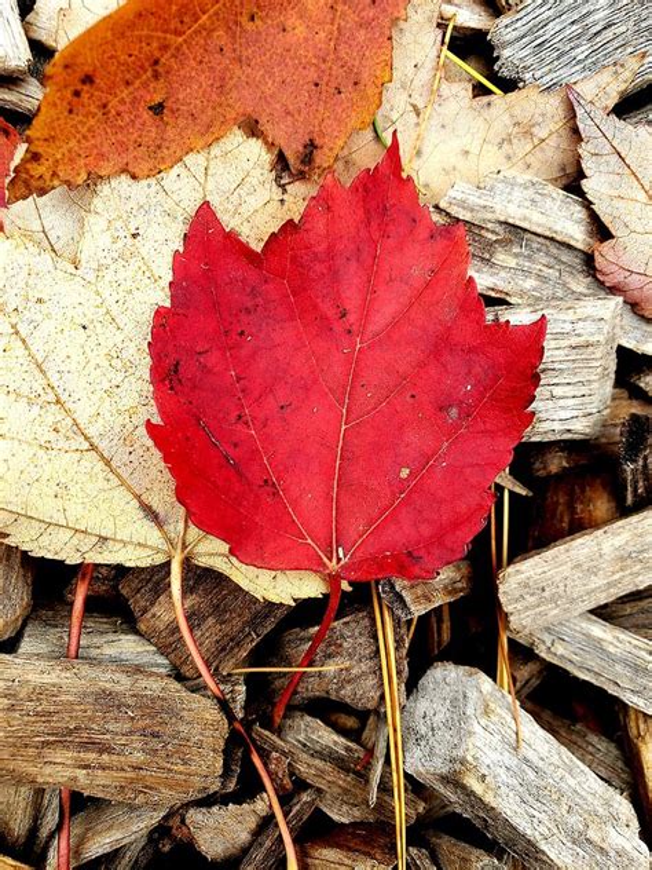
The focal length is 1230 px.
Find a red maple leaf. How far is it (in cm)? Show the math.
Location: (339, 387)
Edge pixels: (306, 209), (376, 577)
Apparent size = sqrt((376 - 306)^2 + (577 - 209)^2) = 375 px
Actual size: about 6.9 cm
Distance = focal length * actual size / apparent size = 1230 * 6.9 / 375 = 22.6 cm
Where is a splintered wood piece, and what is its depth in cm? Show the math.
Location: (334, 770)
Edge pixels: (256, 727), (410, 823)
Apparent size = sqrt((410 - 256)^2 + (823 - 727)^2) = 181 px
Actual size: about 3.8 cm
Distance = focal length * actual size / apparent size = 1230 * 3.8 / 181 = 25.8 cm
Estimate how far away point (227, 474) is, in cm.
22.6
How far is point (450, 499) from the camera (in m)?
0.229
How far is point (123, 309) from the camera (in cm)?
23.2
